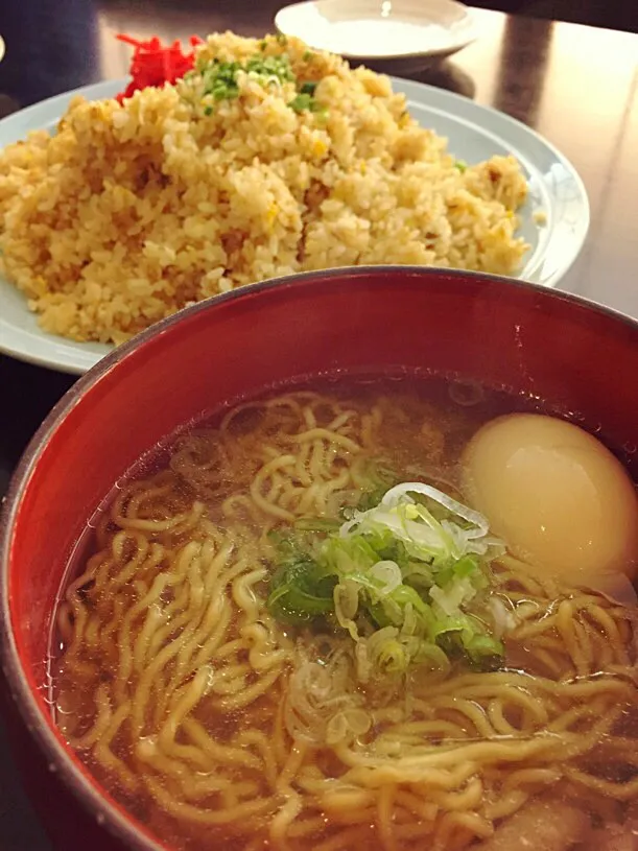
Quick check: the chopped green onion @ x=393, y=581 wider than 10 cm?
No
